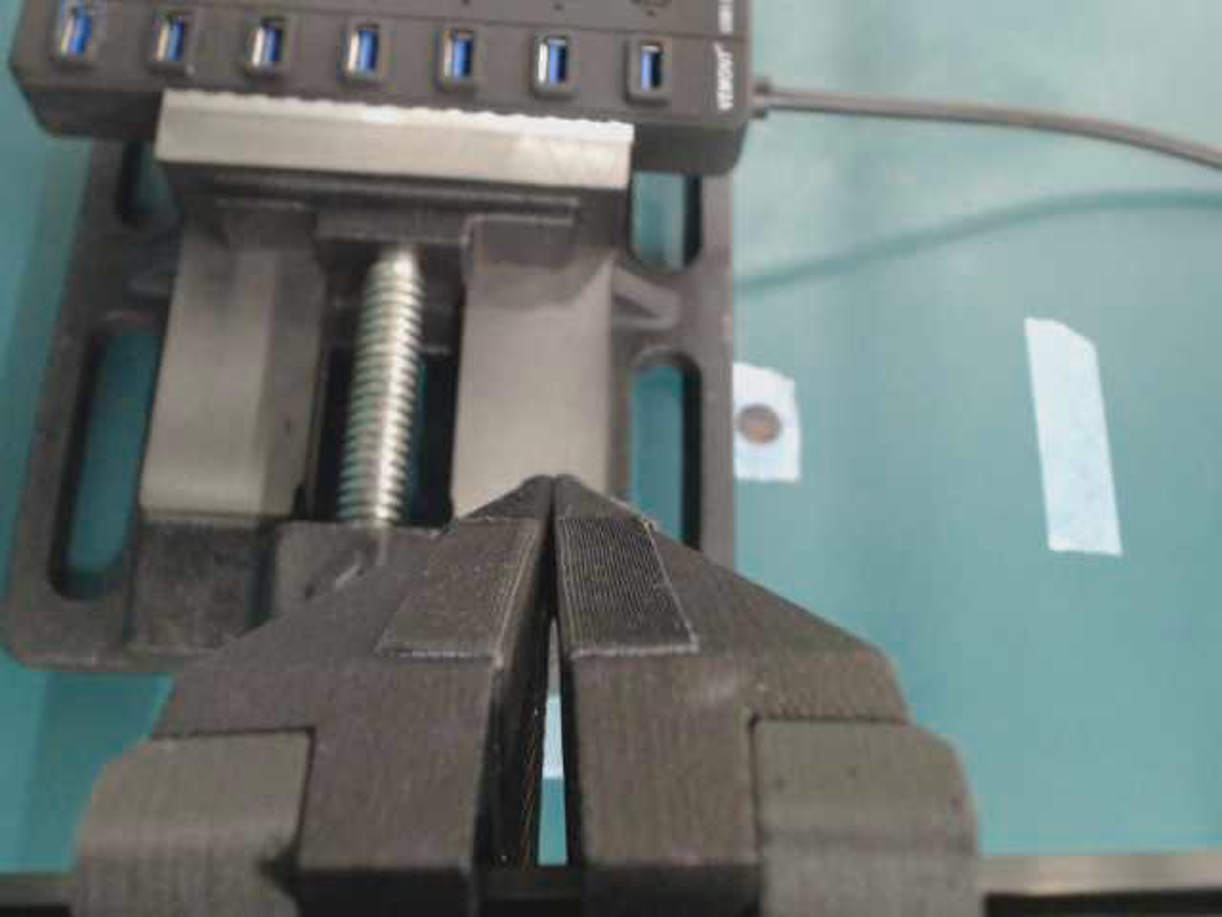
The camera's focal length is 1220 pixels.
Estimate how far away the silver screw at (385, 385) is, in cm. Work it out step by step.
Physical span ≈ 1.3 cm
Opposite edges: (354, 382), (416, 388)
Apparent span = √((416 - 354)² + (388 - 382)²) = 62 px
Distance from the camera = focal length × physical span / apparent span = 1220 × 1.3 / 62 = 25.6 cm
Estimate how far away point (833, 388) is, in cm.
29.9
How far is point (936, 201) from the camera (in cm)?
32.1
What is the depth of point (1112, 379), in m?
0.30
